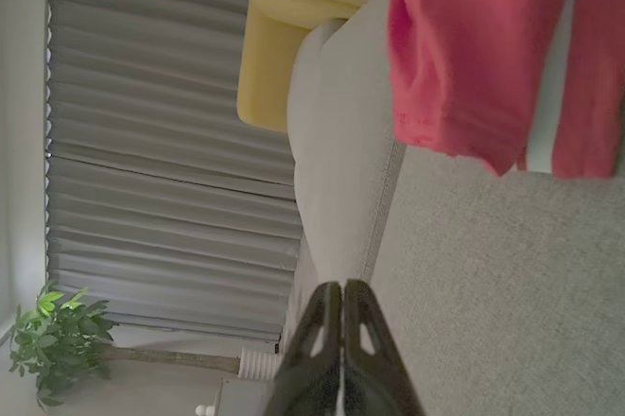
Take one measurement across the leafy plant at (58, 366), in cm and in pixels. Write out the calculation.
Actual size ≈ 70.3 cm
Opposite edges: (55, 405), (65, 300)
Size in the image = √((65 − 55)² + (405 − 300)²) = 105 px
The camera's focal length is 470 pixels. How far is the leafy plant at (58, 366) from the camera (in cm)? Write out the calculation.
Distance from the camera = focal length × actual size ÷ size in the image = 470 × 70.3 ÷ 105 = 314.7 cm
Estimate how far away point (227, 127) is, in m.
3.456
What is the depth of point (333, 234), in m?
0.719
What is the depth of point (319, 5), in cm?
151.8
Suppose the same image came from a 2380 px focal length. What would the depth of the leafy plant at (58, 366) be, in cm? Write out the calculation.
Distance from the camera = focal length × actual size ÷ size in the image = 2380 × 70.3 ÷ 105 = 1593.5 cm
